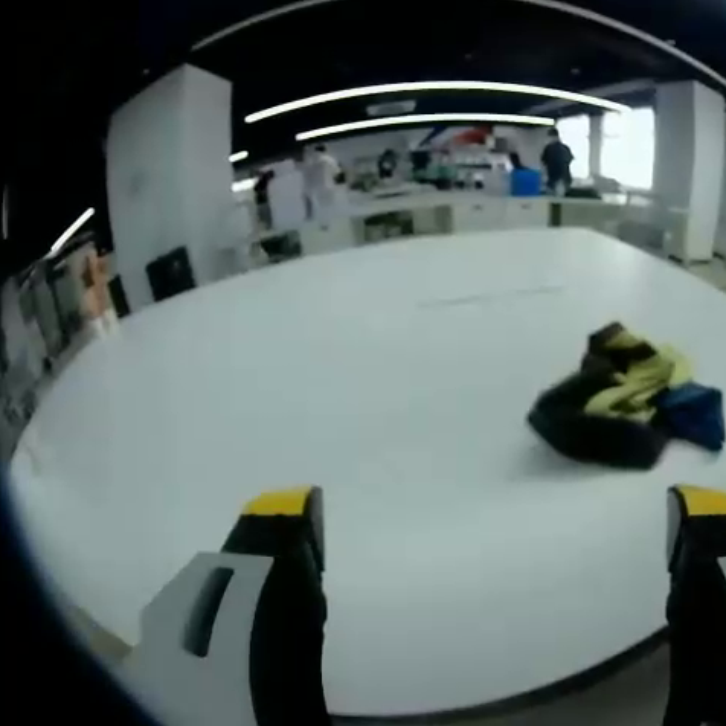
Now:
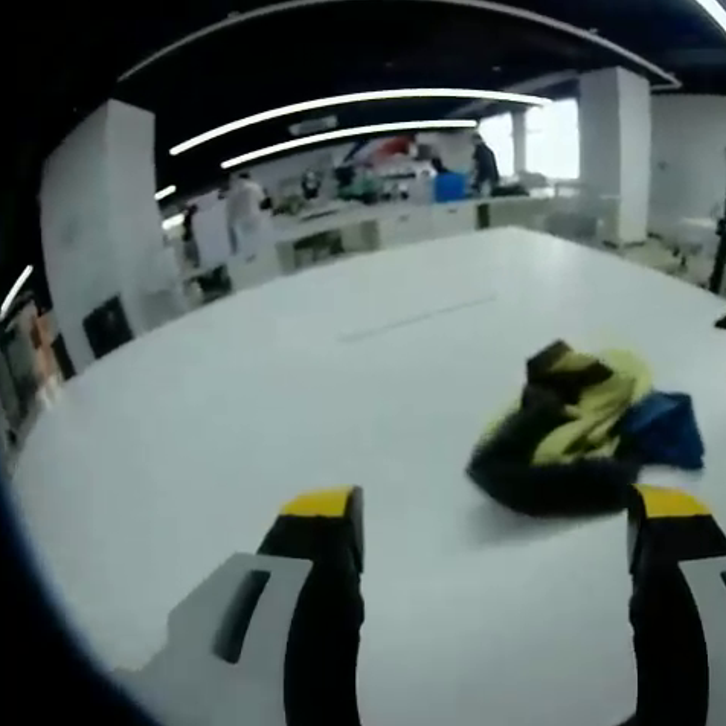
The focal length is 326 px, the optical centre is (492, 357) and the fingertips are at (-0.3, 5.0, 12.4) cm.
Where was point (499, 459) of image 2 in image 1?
[557, 406]
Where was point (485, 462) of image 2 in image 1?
[545, 406]
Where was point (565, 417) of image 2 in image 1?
[613, 382]
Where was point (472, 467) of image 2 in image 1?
[533, 411]
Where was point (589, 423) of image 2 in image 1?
[632, 389]
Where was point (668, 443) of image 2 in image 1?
[694, 422]
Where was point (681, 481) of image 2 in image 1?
[702, 458]
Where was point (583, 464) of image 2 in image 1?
[624, 422]
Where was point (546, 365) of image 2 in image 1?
[605, 340]
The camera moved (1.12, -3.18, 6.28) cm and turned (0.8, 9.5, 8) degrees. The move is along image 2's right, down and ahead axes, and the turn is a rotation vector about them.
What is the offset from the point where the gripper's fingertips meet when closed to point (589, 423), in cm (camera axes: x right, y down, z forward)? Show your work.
In image 1: (632, 389)
Lens distortion: small
Corrected for the turn = (632, 389) rotated by (-0.8, -9.5, -8) degrees = (575, 377)
Shift in y = 377 - 423 = -46 px
Pixels from centre = 377 - 357 = 20 px
Depth = (focal length · move down - pixels from centre · move ahead) / shift = (326 · (-3.18) - 20 · 6.28) / (-46) = (-1036.68 - 125.6) / (-46) = -1162.28 / (-46) = 25.3 cm
Right of the camera ≈ 7.9 cm
Down from the camera ≈ 5.4 cm
Offset = (right, down, depth) - fingertips = (7.9, 5.4, 25.3) - (-0.3, 5.0, 12.4) = (8.2, 0.4, 12.9) cm
Between the fingers? no
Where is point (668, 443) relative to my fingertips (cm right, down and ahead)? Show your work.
In image 1: (694, 422)
Lens distortion: too large to triangulate
Depth by eye ≈ 25.8 cm
Right of the camera ≈ 16.0 cm
Down from the camera ≈ 7.8 cm
Offset = (right, down, depth) - fingertips = (16.0, 7.8, 25.8) - (-0.3, 5.0, 12.4) = (16.3, 2.8, 13.4) cm
Between the fingers? no
